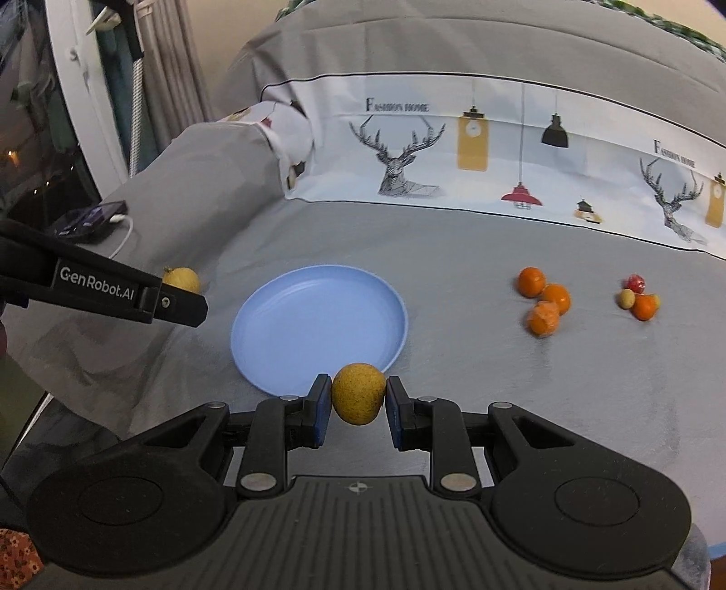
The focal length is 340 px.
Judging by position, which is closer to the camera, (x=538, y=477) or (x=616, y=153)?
(x=538, y=477)

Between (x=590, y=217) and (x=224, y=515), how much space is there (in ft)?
2.233

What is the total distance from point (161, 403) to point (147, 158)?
752mm

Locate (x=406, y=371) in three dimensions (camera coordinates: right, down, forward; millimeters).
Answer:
(48, 69, 346)

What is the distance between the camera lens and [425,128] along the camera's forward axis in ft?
1.979

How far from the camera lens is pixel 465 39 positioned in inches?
18.76

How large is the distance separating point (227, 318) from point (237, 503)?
1.281ft

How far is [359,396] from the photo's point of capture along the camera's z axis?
13.0 cm

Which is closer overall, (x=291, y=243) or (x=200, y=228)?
(x=200, y=228)

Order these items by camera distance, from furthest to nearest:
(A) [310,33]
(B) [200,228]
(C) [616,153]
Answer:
(A) [310,33]
(C) [616,153]
(B) [200,228]

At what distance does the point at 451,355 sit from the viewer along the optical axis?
0.354 m

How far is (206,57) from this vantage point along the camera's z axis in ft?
2.620

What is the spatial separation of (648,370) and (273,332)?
462 mm

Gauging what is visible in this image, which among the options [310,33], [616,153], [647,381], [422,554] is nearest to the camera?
[422,554]

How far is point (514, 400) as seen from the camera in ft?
0.997

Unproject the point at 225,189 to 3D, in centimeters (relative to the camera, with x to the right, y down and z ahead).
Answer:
(-19.9, -17.0, 45.4)

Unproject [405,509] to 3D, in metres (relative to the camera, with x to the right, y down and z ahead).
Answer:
(0.008, 0.035, 0.050)

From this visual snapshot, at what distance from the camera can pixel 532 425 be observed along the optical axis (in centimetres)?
7.8

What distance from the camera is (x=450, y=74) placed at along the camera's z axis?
20.76 inches

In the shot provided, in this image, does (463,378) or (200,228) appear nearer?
(463,378)

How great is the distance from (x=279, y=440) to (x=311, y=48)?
0.760m

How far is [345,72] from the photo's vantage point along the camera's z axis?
0.578 metres

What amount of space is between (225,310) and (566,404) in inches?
16.67
